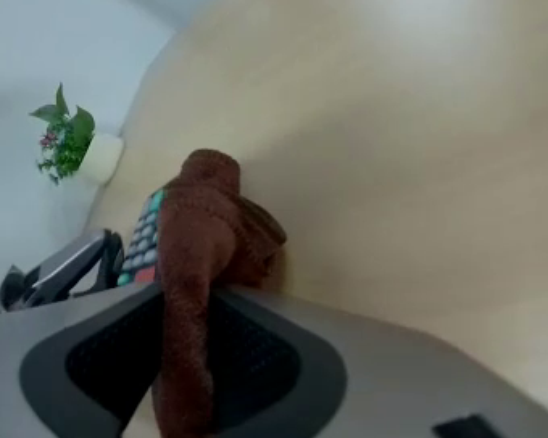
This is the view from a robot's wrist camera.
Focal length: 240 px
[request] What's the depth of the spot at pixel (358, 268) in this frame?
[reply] 4.6 inches
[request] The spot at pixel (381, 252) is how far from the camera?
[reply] 4.4 inches
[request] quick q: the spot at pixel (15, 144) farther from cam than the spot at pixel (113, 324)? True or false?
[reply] true
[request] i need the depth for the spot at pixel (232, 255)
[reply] 4.6 inches
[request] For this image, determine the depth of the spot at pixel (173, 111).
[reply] 13.1 inches
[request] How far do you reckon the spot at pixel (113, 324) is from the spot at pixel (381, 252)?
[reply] 4.2 inches
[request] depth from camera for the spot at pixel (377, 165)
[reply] 4.8 inches
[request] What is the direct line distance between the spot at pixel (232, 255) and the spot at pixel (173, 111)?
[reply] 12.4 inches
